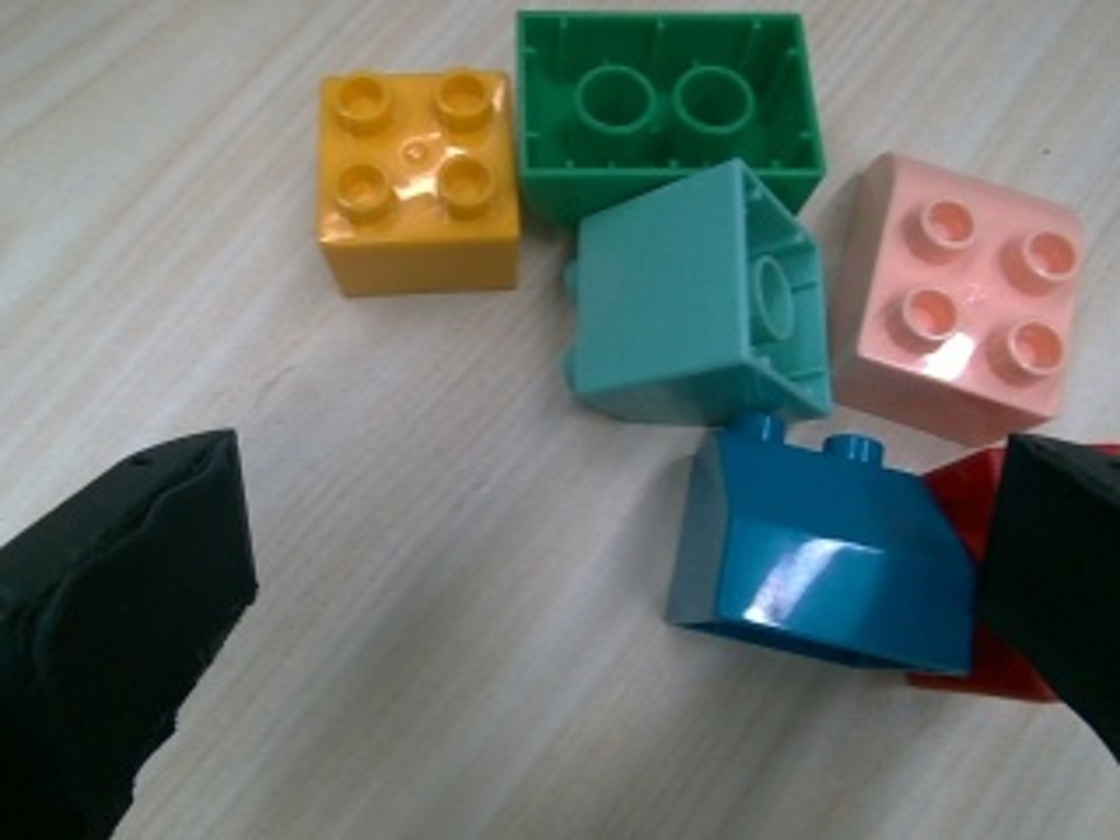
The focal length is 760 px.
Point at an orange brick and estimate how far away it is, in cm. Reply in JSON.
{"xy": [418, 204], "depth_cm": 12.0}
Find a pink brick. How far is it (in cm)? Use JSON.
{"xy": [957, 288], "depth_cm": 11.8}
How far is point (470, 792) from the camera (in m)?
0.114
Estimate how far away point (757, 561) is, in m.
0.094
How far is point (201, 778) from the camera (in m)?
0.114
